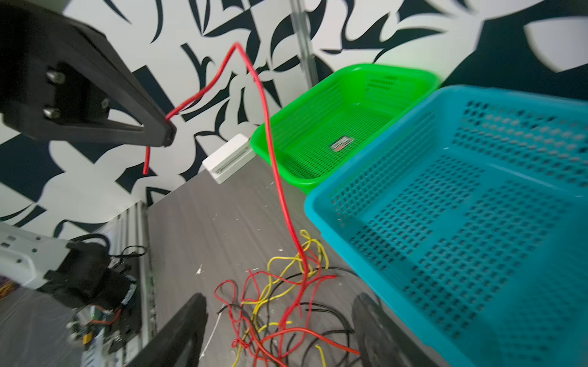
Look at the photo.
Along where the gripper points, the separation between its tips and the blue basket seen at <476, 222> is 7.4 inches.
The lateral offset of the blue basket seen at <476, 222> from the gripper fingertips is 11.2 inches to the right.
